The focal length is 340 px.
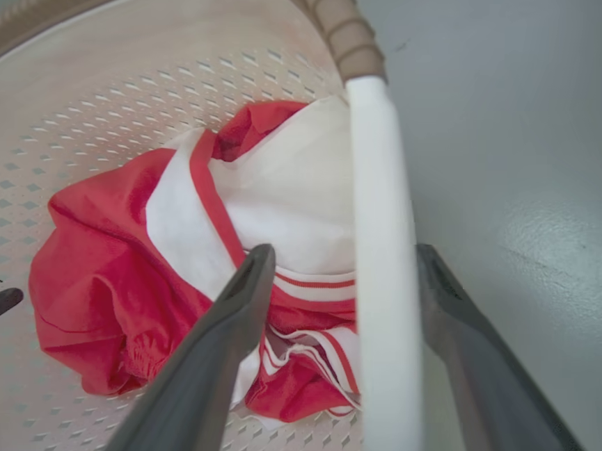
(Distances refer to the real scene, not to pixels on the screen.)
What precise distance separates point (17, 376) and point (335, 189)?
9.09 inches

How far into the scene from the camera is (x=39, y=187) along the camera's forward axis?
23.4cm

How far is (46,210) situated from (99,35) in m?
0.16

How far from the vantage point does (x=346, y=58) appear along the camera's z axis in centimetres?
6.7

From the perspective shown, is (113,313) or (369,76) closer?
(369,76)

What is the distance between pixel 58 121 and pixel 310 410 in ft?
0.69

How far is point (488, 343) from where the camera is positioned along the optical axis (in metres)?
0.07

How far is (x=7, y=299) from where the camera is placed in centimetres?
19.0

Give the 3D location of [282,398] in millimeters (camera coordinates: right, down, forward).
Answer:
(-9, 93, 183)

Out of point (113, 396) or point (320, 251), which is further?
point (113, 396)

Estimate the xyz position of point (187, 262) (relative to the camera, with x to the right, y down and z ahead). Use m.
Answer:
(-0.054, 0.018, 0.168)

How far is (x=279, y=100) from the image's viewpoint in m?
0.17

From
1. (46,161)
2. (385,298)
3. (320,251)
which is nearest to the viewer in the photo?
(385,298)

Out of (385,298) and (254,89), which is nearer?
(385,298)

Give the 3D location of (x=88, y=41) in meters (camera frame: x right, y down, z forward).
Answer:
(-0.082, -0.072, 0.136)

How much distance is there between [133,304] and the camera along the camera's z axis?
0.18 metres

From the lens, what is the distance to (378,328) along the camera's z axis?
6.0 cm

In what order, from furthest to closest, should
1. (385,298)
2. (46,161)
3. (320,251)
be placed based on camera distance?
(46,161) > (320,251) > (385,298)

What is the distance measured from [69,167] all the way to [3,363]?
0.13 meters

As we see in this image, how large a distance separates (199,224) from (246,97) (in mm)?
67

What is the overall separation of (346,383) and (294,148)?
11.5cm

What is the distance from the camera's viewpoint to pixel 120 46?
5.53 inches

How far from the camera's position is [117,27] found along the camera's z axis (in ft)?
0.42
